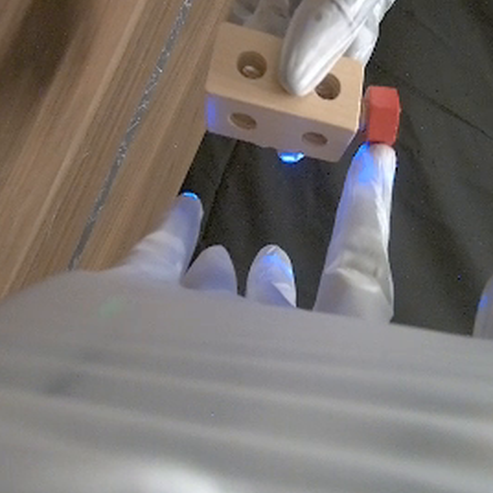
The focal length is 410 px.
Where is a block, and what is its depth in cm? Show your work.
Position in the image: (280, 94)
Opposite edges: (208, 76), (360, 121)
Size in pixels = √((360 - 208)² + (121 - 76)²) = 159 px
Physical size ≈ 5.2 cm
Depth = focal length · physical size / size in pixels = 410 · 5.2 / 159 = 13.4 cm
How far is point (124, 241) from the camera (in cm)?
49.1
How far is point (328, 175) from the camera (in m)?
0.675
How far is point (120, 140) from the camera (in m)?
0.379
